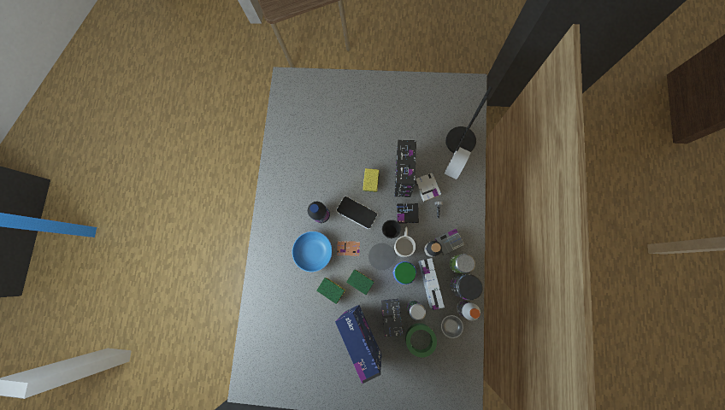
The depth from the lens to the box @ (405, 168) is 1.15 m.
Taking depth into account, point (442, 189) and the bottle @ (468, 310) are 0.46 m apart.
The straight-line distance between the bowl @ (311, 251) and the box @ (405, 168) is 0.49 m.
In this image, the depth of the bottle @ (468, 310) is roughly 1.12 m.
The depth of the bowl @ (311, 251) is 1.32 m.
